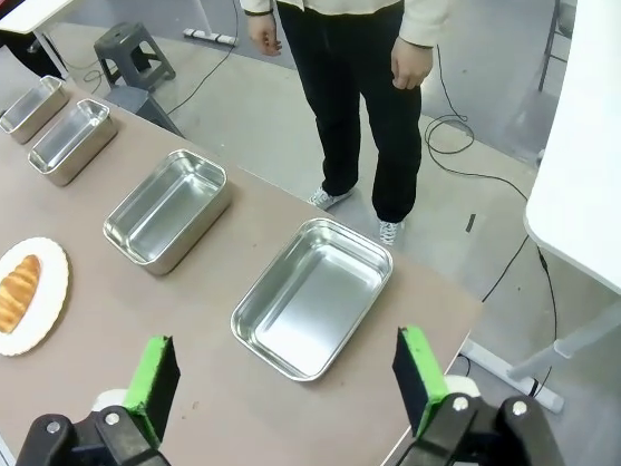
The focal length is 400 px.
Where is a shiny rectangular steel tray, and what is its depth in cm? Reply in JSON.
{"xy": [304, 307], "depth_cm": 50.5}
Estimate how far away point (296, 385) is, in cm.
45.6
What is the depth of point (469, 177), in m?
1.55
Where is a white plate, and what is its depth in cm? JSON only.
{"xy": [37, 322], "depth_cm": 56.5}
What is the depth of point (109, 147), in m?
0.75
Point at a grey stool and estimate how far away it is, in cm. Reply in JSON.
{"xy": [119, 47], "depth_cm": 195.0}
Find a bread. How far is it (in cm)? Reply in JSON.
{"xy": [17, 289], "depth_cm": 58.3}
